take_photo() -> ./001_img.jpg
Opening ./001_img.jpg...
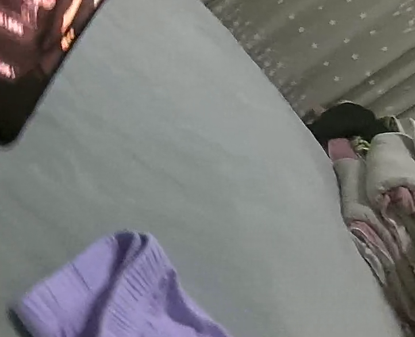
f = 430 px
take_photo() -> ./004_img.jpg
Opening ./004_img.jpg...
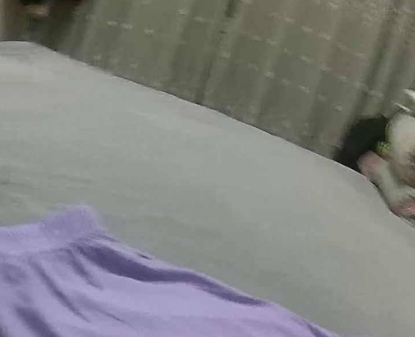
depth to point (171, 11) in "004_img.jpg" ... 266.1 cm
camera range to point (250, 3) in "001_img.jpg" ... 250.6 cm
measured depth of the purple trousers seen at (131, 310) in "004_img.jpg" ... 22.6 cm
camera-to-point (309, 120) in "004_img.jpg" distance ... 269.5 cm
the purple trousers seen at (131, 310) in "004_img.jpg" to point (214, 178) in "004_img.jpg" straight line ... 42.2 cm
